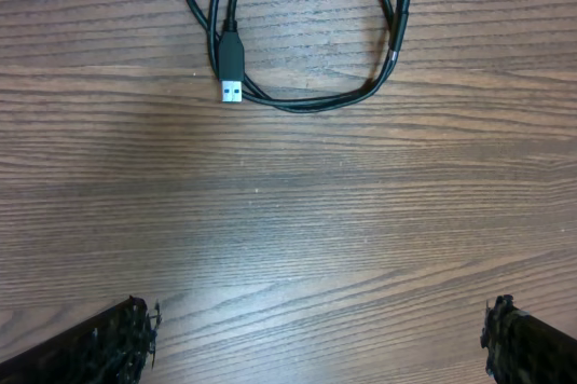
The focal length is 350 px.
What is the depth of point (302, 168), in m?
0.260
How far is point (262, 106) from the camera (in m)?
0.240
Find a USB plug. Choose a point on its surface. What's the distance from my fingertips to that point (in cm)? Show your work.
Where the fingertips would meet: at (320, 318), depth: about 9.5 cm
USB plug: at (230, 52), depth: about 21.1 cm
Forward = object depth - fingertip depth = 21.1 - 9.5 = 11.6 cm
Right of the fingertips: about -5.6 cm
Down from the fingertips: about -12.0 cm
Total distance = sqrt(forward^2 + right^2 + down^2) = sqrt(11.6^2 + (-5.6)^2 + (-12.0)^2) = 17.6 cm
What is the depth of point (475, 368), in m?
0.367
